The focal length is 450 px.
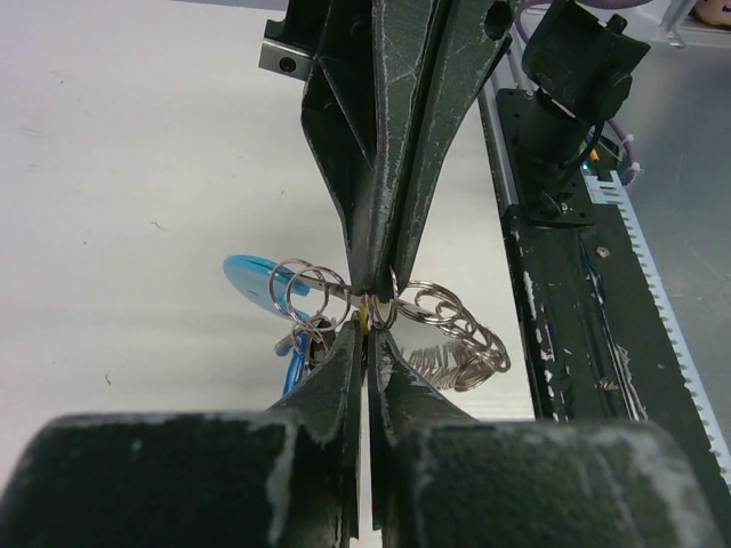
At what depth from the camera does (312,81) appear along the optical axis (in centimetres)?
15.1

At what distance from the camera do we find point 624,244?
41.3cm

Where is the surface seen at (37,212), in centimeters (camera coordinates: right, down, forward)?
(-28.5, -5.1, 37.5)

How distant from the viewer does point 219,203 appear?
398 mm

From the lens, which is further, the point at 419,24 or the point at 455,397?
the point at 455,397

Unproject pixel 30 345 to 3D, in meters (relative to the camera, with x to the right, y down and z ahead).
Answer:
(-0.244, 0.052, 0.314)

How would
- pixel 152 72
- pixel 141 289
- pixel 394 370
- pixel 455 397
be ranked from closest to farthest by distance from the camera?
pixel 394 370 < pixel 455 397 < pixel 141 289 < pixel 152 72

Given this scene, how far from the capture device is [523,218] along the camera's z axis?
420 mm

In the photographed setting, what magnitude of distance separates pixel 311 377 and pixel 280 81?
0.477 m

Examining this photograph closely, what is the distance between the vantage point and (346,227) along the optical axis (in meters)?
0.138

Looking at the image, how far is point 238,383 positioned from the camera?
1.032 feet

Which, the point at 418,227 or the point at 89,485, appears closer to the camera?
the point at 89,485

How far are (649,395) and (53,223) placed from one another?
499mm

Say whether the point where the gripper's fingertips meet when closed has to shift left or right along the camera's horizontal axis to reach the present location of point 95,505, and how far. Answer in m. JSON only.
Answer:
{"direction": "left", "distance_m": 0.017}

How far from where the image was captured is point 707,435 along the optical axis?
1.063 ft

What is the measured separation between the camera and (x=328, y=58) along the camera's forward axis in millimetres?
143

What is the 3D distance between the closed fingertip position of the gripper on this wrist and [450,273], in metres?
0.244

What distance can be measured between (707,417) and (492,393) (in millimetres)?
165

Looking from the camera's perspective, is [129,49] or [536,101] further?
[129,49]

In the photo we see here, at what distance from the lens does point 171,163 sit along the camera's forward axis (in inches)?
16.46

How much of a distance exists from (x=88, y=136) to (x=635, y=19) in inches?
27.94

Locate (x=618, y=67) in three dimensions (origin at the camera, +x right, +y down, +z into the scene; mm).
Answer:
(193, -161, 346)

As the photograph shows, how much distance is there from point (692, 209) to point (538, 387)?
10.84 inches

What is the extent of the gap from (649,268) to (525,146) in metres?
0.164

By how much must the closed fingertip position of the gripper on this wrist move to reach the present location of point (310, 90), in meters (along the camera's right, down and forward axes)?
(-0.019, -0.082, 0.005)

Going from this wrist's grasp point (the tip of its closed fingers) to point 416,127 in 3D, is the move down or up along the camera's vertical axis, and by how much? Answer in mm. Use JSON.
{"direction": "up", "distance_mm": 58}

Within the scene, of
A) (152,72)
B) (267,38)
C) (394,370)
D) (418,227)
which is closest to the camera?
(394,370)
